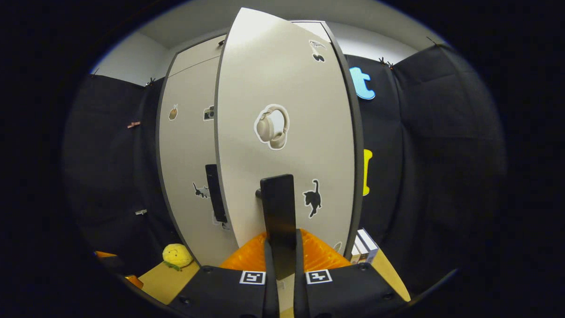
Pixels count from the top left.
The scene depth at point [367, 132] is 48.7 cm.
The distance from the camera to point [340, 67] is 16.3 cm.
Judging by eye, point [398, 94] is 45.2 cm from the camera.
Depth-wise, of point [329, 272] and point [384, 98], the nearer is point [329, 272].
Going straight from point [340, 67] to point [398, 94] covers 54.2 cm.
Point [375, 130] lies at a distance from point [355, 71] of about 29.5 cm.
The camera sees point [375, 130] at a depth of 48.1 cm.
The segment joining point [384, 98] and point [329, 272] has a length of 66.7 cm.
